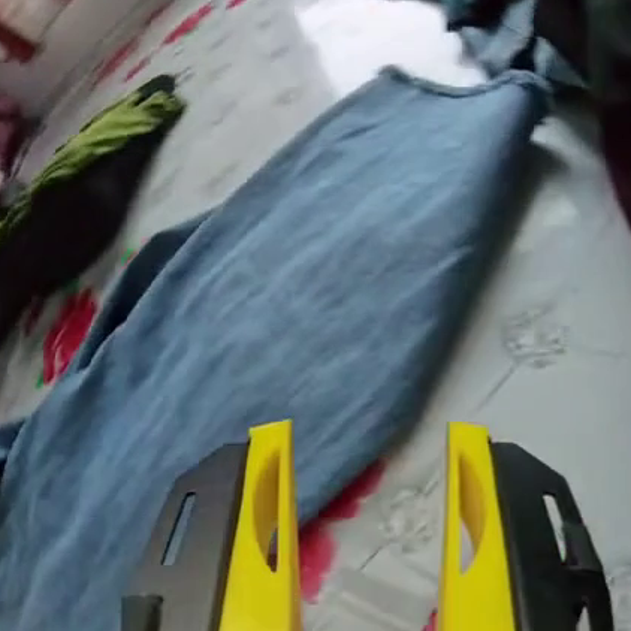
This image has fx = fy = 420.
> The spot at (422, 77) closer than 70 centimetres to the lens?
1) No
2) Yes
2) Yes
> what depth is the spot at (428, 417) at
1) 13.8 centimetres
2) 26.1 centimetres
2) 26.1 centimetres
> How far is the spot at (332, 151) from me, looking through this camera?
1) 21.9 centimetres
2) 6.5 centimetres
3) 40.3 centimetres
4) 11.9 centimetres
3) 40.3 centimetres
> From the camera, how far is the spot at (358, 542)?
1) 24.8 centimetres
2) 36.4 centimetres
3) 53.5 centimetres
4) 16.9 centimetres
1) 24.8 centimetres
> Give the depth of the spot at (368, 625) relative to the camera.
1) 14.2 centimetres
2) 33.3 centimetres
3) 21.8 centimetres
3) 21.8 centimetres
> Looking at this photo, what's the depth of the spot at (420, 591)?
1) 21.2 centimetres
2) 44.1 centimetres
1) 21.2 centimetres
> Next, the distance between the spot at (422, 77) and the spot at (420, 591).
1) 48.0 centimetres
2) 22.4 centimetres
1) 48.0 centimetres
> Give me the range from the camera to the spot at (567, 404).
1) 21.8 centimetres
2) 40.4 centimetres
3) 74.6 centimetres
1) 21.8 centimetres
